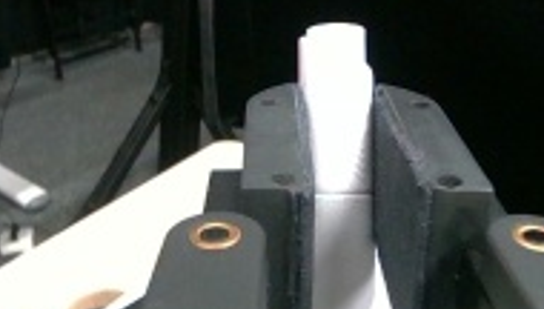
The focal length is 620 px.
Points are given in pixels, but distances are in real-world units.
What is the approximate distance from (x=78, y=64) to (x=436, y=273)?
7.979 ft

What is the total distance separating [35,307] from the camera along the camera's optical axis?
16.18 inches

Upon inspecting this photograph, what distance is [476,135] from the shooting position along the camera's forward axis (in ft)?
4.131

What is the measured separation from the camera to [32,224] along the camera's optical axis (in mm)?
1524

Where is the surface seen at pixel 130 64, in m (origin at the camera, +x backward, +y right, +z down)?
(-2.420, -0.553, -0.356)

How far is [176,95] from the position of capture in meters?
1.462

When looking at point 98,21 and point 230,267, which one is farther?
point 98,21

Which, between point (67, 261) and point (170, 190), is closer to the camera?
point (67, 261)

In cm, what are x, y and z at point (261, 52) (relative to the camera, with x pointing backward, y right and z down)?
(-146.4, -2.4, -24.3)

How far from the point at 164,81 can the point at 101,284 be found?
1.071m

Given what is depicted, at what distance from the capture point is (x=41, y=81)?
2.199 metres

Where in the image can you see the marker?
[336, 92]

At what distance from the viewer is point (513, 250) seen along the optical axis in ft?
0.227

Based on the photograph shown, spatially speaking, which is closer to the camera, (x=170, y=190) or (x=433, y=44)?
(x=170, y=190)

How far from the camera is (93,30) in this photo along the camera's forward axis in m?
2.469

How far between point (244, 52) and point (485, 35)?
55.6cm

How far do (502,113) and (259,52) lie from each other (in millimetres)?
572

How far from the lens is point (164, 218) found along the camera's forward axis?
0.505 metres
